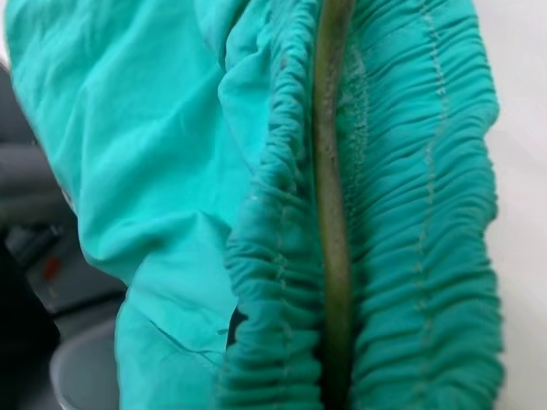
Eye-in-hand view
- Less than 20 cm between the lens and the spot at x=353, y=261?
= Yes
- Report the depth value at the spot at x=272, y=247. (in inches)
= 3.0
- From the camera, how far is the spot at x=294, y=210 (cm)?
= 8.1
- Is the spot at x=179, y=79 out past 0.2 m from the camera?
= No
